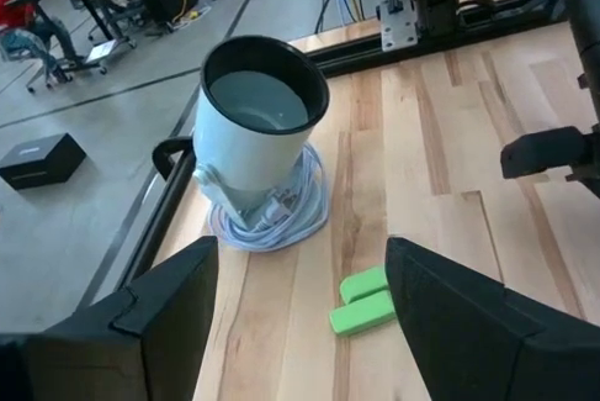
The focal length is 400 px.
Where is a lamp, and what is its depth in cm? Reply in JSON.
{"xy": [264, 93], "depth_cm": 40.4}
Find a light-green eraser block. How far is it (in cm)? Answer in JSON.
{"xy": [365, 314], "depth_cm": 32.4}
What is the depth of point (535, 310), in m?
0.066
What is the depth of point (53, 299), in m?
1.890
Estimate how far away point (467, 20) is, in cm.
58.0
